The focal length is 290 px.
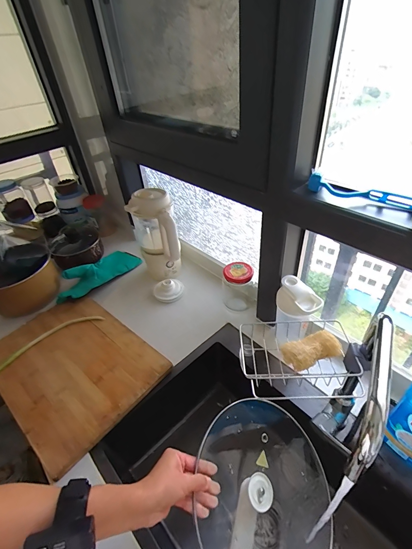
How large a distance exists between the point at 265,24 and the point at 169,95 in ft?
1.388

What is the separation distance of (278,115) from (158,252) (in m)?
0.520

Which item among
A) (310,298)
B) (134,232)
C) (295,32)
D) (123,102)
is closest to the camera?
(295,32)

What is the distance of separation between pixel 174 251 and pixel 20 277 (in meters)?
0.430

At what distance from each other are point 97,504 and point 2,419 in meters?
1.181

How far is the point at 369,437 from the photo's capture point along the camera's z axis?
280mm

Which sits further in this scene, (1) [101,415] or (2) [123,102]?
(2) [123,102]

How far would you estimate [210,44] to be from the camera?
592 mm

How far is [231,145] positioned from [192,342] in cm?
49.0

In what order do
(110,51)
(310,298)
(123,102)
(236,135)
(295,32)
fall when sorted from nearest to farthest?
(295,32), (236,135), (310,298), (110,51), (123,102)

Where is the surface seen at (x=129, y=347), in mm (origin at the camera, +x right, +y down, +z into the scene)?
(-199, 191, 746)

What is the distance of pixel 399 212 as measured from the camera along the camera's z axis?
45.5cm

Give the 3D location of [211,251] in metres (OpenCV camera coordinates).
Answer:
(0.017, -0.078, 0.968)

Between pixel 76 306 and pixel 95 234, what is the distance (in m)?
0.301

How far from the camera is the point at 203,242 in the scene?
38.43 inches

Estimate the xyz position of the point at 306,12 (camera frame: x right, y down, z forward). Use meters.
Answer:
(0.133, -0.345, 0.376)

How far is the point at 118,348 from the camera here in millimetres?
747

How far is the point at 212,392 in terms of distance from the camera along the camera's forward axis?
82.6cm

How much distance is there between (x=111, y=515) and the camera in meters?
0.352

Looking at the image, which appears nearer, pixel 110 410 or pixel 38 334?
pixel 110 410

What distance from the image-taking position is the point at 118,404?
0.622m

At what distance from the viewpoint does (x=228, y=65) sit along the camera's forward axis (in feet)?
1.922

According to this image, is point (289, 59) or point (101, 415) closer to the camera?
point (289, 59)
